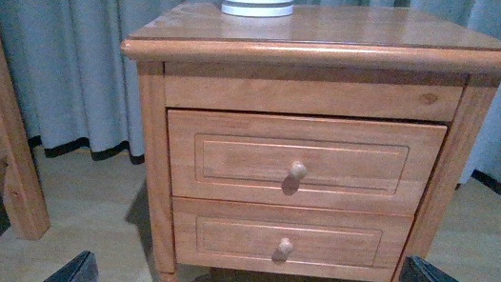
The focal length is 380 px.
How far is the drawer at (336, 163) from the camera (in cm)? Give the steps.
Real span ≈ 35.8 cm
Endpoints: (169, 152), (429, 170)
Apparent span = √((429 − 169)² + (170 − 152)²) = 261 px
Depth = focal length × real span / apparent span = 380 × 35.8 / 261 = 52.1 cm
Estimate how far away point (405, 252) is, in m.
0.59
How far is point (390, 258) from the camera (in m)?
0.61
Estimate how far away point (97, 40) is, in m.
1.03
